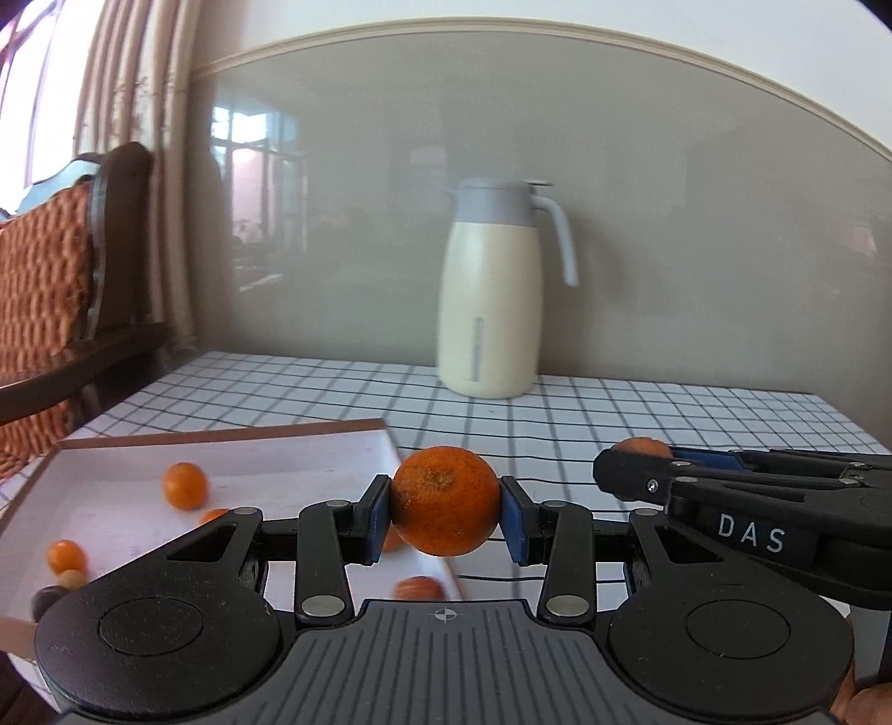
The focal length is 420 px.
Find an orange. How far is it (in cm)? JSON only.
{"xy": [444, 489], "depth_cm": 12.8}
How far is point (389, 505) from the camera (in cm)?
13.2
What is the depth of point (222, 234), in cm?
62.8
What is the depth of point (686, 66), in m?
0.44
